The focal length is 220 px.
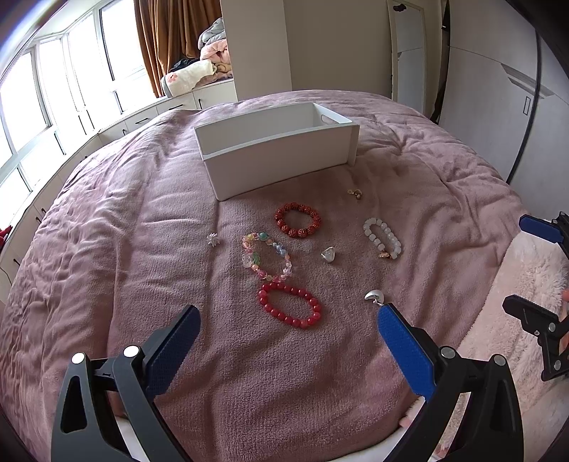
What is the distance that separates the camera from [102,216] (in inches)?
13.84

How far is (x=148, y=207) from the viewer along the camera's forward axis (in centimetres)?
38.2

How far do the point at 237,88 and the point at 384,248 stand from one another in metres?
1.454

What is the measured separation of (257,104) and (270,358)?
897 mm

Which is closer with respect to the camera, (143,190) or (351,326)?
(351,326)

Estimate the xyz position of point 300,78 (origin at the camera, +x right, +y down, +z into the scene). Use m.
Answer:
(0.099, -1.192, 1.229)

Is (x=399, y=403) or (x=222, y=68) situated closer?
(x=399, y=403)

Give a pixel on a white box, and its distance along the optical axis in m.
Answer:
[277, 156], 0.359 m

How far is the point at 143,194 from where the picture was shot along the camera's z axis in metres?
0.414

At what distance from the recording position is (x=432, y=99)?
136.5 cm

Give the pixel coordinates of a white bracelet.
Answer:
[382,238]

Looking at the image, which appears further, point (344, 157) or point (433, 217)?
point (344, 157)

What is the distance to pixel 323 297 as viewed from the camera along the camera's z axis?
0.902 feet

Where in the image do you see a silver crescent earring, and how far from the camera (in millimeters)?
[374, 297], 268 millimeters

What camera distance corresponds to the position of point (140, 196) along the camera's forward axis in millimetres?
408

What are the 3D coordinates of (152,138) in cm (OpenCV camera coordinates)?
(-44.4, -35.3, 55.7)

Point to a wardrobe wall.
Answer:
[498,107]

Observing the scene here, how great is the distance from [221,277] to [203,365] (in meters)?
0.118

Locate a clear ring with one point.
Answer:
(328, 254)

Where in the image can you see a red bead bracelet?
[290, 309]

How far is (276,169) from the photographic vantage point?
15.02 inches

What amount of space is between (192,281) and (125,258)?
146mm

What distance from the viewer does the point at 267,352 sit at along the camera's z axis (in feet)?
0.749
